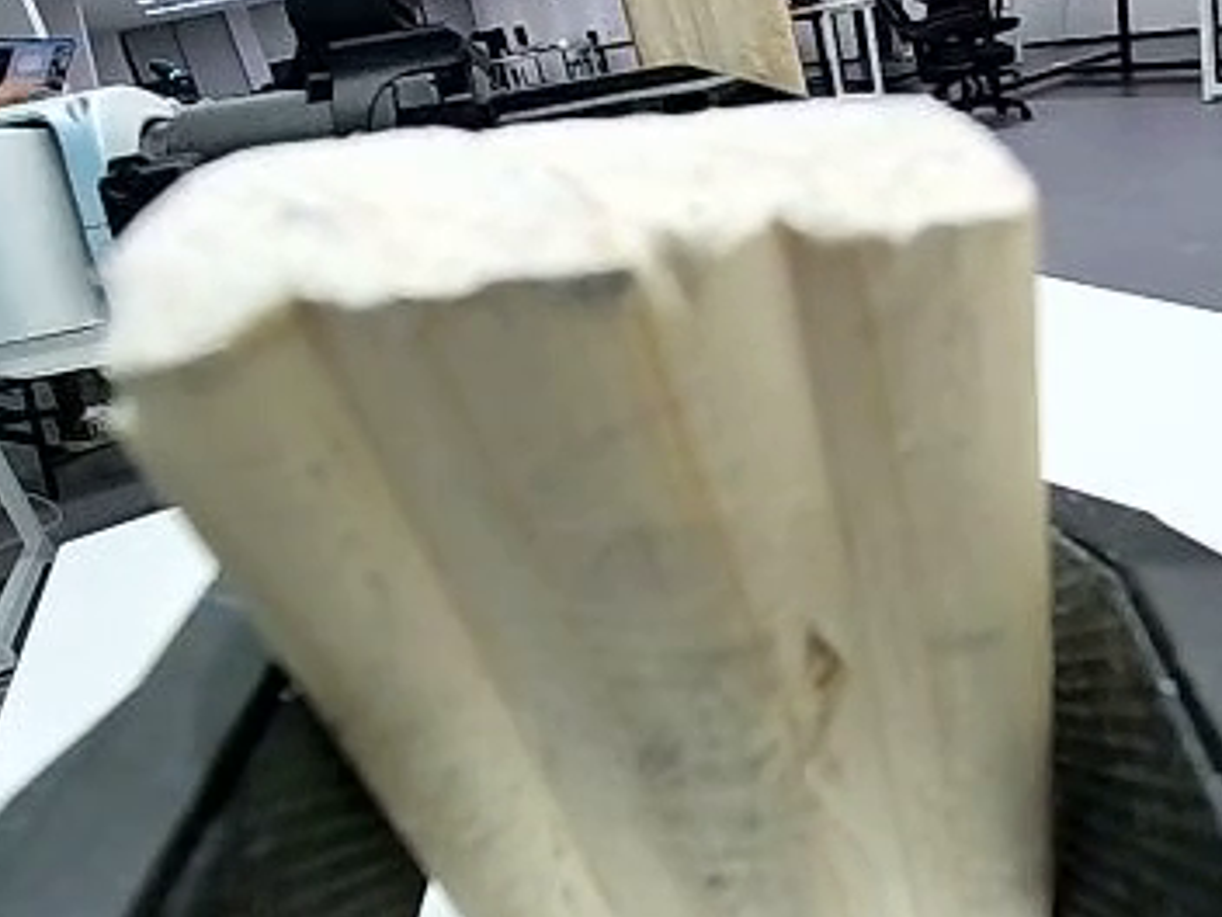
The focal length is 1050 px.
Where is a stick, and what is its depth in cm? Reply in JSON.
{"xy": [598, 453], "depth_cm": 5.6}
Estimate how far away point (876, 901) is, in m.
0.073
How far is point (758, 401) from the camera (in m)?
0.056
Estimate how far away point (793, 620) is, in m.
0.062
